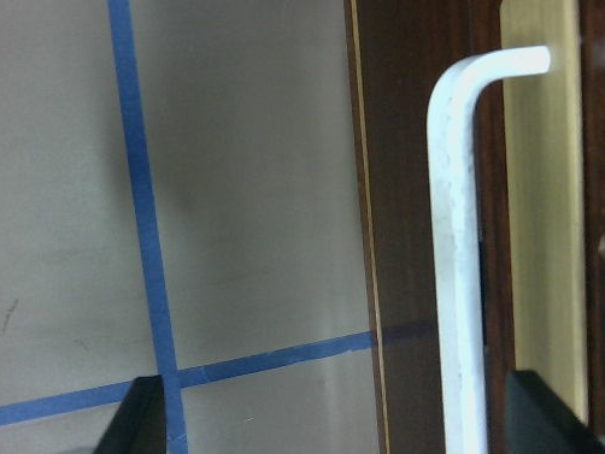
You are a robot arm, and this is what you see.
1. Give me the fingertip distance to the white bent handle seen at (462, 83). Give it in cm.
I estimate 9.2 cm.
